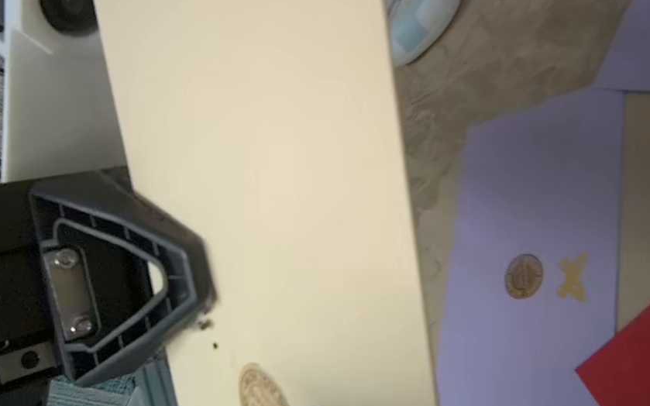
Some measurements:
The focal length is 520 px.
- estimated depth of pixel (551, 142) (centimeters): 32.0
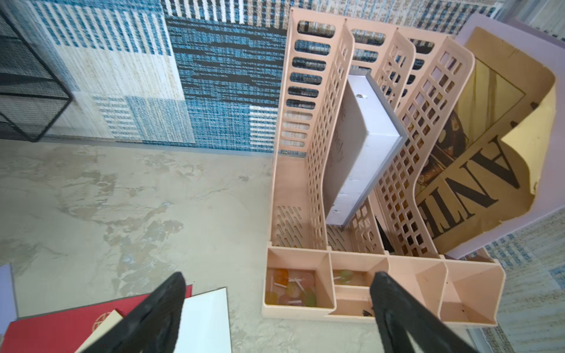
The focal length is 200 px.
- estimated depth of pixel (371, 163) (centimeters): 26.4
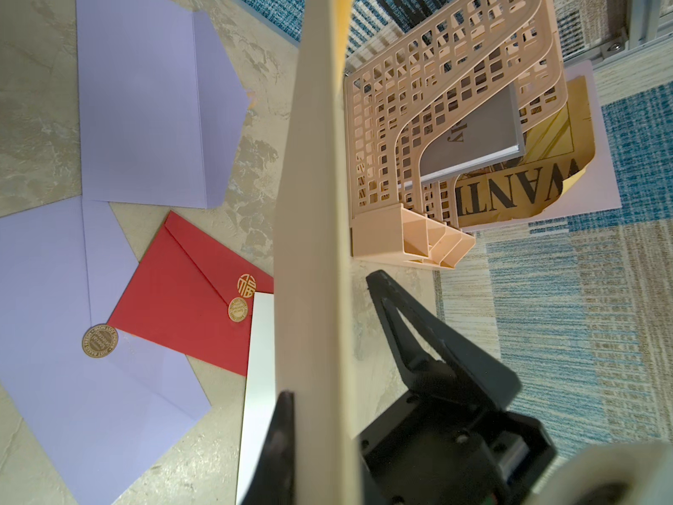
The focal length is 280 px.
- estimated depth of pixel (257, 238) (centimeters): 33.5
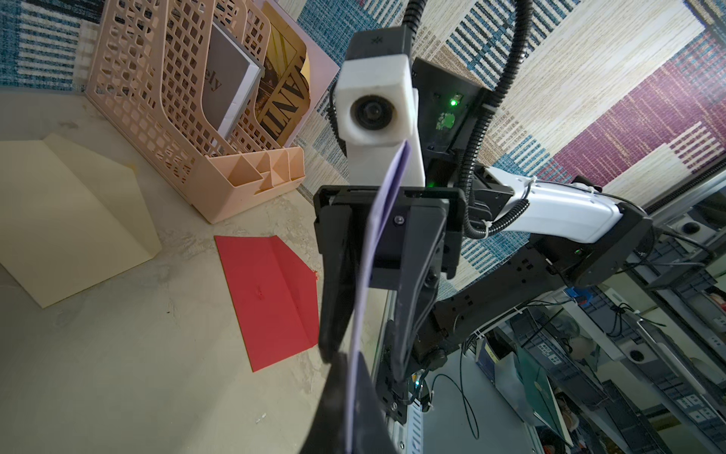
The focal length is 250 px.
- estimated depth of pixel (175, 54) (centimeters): 45.9
